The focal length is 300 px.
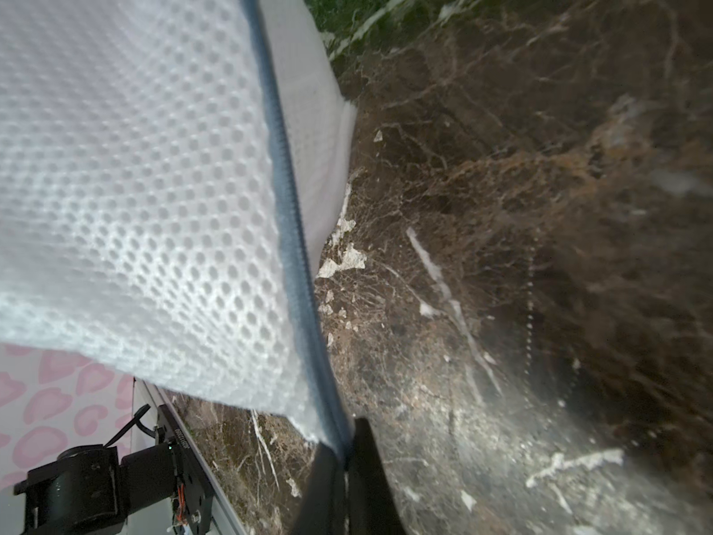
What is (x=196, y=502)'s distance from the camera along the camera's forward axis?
34.6 cm

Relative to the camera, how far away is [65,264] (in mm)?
61

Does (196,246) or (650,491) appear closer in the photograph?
(196,246)

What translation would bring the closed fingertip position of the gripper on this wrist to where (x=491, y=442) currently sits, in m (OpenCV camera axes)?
(0.065, 0.022, 0.043)

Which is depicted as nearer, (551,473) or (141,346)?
(141,346)

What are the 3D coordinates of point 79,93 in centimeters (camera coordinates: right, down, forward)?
(-6.1, -3.6, 6.2)

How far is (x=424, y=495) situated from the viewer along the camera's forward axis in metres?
0.160

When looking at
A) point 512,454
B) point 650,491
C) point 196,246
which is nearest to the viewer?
point 196,246

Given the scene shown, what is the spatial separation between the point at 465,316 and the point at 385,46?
0.153m

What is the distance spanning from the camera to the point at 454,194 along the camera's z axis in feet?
0.495

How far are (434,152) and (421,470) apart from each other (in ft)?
0.512

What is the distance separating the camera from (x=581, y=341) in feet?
0.385

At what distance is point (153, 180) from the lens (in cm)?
6.1

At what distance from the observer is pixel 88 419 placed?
0.573 meters

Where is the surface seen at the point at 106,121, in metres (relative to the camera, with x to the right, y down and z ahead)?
(-0.055, -0.030, 0.062)

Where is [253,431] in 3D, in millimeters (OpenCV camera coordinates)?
(-98, 146, 279)

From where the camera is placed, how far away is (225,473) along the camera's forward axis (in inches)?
12.52

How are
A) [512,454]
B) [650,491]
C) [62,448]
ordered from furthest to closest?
[62,448], [512,454], [650,491]

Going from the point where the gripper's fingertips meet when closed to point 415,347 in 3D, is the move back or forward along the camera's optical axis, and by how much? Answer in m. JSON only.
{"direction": "forward", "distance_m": 0.070}

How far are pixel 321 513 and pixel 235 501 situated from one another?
0.320 meters

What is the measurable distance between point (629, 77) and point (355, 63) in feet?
0.471

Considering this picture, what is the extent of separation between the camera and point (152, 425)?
0.489 m

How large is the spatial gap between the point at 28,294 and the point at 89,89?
4.3 centimetres

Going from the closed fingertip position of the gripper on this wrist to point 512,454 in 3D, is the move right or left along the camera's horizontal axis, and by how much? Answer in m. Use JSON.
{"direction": "right", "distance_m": 0.071}

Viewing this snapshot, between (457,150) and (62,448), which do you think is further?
(62,448)

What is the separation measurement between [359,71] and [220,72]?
0.160 meters

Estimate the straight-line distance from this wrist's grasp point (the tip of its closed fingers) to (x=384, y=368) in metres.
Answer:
0.086
